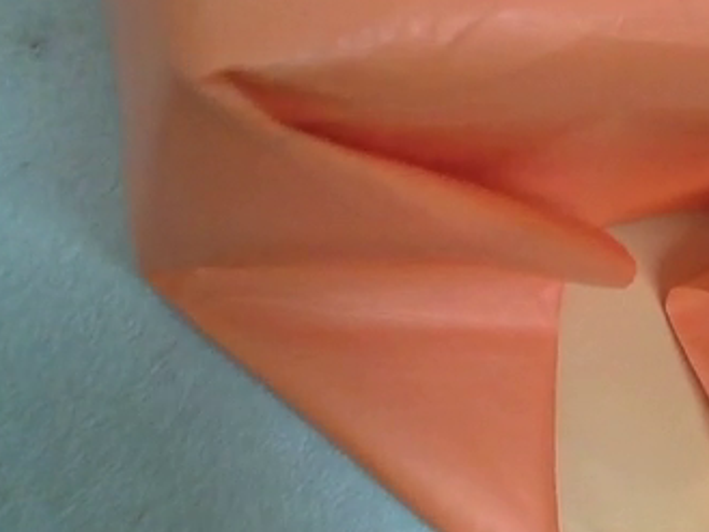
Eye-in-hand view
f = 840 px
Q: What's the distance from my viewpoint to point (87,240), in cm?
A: ~12.0 cm
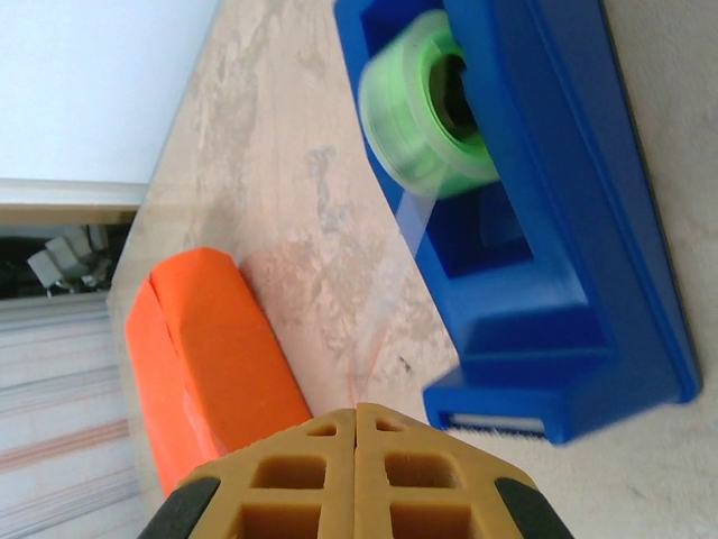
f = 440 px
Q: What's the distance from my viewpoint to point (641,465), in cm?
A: ~14.7 cm
